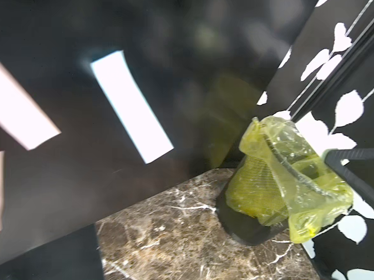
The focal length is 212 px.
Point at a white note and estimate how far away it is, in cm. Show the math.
Pixel: (131, 104)
Edge pixels: (116, 114), (145, 99)
Span in pixels = sqrt((145 - 116)^2 + (114 - 99)^2) = 33 px
Actual span ≈ 2.2 cm
Distance from the camera = focal length * actual span / span in pixels = 212 * 2.2 / 33 = 14.1 cm
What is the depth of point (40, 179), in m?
0.168
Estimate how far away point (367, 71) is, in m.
0.610
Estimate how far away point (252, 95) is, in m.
0.305
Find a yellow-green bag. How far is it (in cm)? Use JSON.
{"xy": [271, 183], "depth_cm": 47.1}
